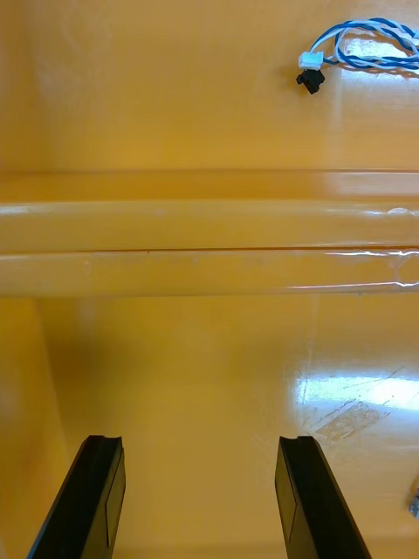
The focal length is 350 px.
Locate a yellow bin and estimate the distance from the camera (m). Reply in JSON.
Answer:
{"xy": [210, 367], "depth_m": 0.195}

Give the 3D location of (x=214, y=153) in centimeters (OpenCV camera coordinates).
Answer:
(0.6, -5.7, 15.6)

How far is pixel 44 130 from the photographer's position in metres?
0.149

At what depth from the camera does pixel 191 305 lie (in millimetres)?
181

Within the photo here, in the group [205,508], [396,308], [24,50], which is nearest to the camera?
[24,50]

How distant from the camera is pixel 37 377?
172 mm

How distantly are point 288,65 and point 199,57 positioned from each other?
3.8 cm

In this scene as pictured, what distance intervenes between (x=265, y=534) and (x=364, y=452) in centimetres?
9.6

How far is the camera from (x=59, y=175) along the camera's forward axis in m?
0.154

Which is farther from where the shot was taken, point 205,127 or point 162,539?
point 162,539

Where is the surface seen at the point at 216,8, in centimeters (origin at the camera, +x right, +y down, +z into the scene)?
(0.6, -10.9, 13.7)

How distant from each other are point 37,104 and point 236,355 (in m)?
0.155

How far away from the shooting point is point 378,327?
0.624 feet

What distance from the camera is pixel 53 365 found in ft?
0.592

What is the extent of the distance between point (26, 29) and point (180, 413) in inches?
7.81

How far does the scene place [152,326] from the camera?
18.4cm

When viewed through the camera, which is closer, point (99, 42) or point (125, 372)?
point (99, 42)

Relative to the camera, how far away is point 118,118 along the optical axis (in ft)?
0.489
